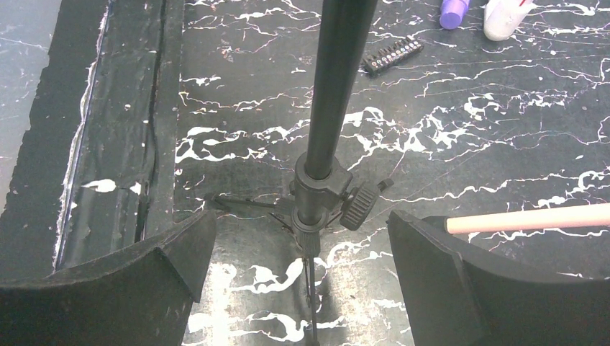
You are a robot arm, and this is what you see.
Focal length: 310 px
> Compared with the jaws, is the black rod seen at (335, 39) on the left or the right?
right
> Compared with the jaws, is the beige-pink tube seen at (583, 215) on the left or the right?
right
> Compared with the jaws, is the purple tube seen at (454, 16) on the left or the right?
right
> Are my finger tips less than 7.7 cm off from the black tripod stand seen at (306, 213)? (Y/N)
Y
> What's the forward offset of the beige-pink tube seen at (583, 215) from the fingertips along the tool axis in centimetres?
2.1
> How much more must the gripper move forward for its fingers to be level with the purple tube seen at (454, 16) in centimetres?
29.8
